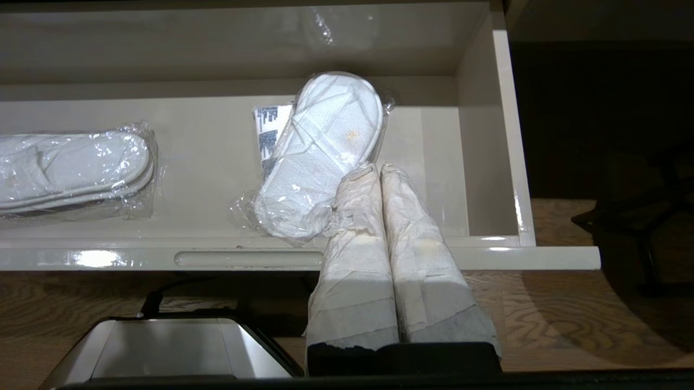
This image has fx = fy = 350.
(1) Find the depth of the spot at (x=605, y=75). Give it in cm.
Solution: 95.1 cm.
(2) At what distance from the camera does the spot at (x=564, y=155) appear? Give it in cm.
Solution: 89.3 cm.
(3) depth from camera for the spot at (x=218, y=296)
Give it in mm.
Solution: 830 mm.
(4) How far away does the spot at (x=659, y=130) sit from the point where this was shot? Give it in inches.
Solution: 35.8 in.
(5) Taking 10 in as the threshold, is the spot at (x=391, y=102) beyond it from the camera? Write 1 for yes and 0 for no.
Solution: 1
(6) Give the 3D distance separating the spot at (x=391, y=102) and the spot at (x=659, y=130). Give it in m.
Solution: 0.846 m.
